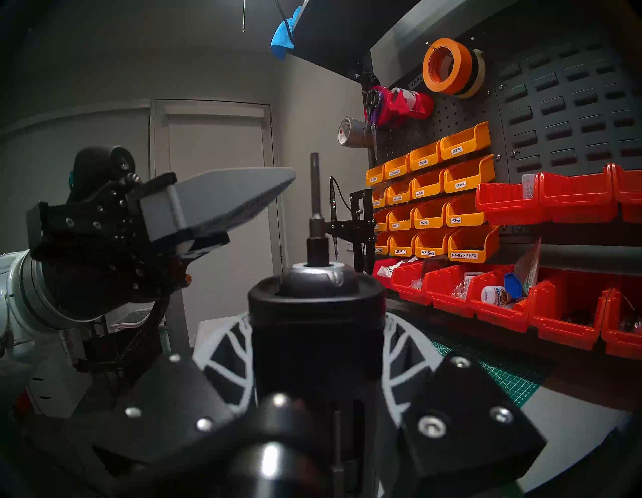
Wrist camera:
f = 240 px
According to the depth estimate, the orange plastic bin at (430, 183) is 61.4 centimeters from the camera.
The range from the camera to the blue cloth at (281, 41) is 69.3 centimeters.
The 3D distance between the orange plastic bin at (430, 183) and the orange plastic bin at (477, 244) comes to 19.7 centimeters.
